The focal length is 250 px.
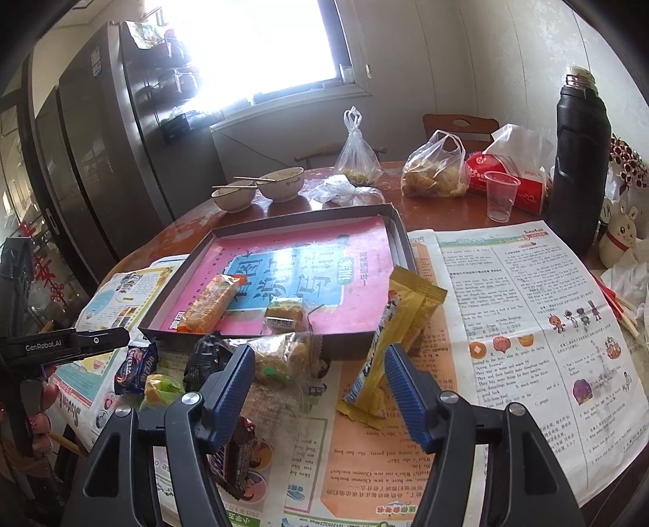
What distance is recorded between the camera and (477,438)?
0.197 ft

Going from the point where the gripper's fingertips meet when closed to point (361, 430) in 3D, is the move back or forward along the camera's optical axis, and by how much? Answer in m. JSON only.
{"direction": "forward", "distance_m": 0.030}

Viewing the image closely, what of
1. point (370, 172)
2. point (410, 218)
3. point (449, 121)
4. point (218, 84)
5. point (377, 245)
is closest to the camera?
point (377, 245)

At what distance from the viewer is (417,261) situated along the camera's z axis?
290mm

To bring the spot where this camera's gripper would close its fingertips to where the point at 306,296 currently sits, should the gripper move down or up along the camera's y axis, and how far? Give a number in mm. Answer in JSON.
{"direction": "up", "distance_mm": 22}

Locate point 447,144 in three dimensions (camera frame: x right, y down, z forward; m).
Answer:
(0.252, -0.280, 0.398)

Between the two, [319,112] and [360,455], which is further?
[319,112]

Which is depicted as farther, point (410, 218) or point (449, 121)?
point (449, 121)

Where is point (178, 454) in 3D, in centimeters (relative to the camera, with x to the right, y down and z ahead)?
(-3.9, 4.6, 4.7)

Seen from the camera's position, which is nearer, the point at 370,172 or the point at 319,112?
the point at 370,172

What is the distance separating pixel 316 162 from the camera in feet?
4.181

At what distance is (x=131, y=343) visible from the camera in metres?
0.267

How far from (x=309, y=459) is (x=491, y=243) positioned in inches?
13.37

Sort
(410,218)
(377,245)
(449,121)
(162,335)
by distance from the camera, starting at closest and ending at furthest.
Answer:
1. (162,335)
2. (377,245)
3. (410,218)
4. (449,121)

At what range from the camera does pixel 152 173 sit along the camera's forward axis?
0.764 metres

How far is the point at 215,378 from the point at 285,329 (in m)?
0.124

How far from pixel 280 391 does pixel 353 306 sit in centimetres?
11.3

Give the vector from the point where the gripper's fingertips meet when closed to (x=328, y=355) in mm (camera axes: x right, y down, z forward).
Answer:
(4, 26, 79)

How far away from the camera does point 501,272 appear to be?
246mm

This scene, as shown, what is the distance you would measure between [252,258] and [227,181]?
1.265 meters

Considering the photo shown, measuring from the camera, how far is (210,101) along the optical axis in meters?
0.964

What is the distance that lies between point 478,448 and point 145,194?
44.69 inches

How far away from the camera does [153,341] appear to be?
0.243 metres

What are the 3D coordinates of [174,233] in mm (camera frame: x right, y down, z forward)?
(-391, -132, 568)

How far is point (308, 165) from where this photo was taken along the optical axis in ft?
4.179

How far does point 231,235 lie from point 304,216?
133mm

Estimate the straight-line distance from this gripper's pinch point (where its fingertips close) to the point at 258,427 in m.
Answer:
0.079
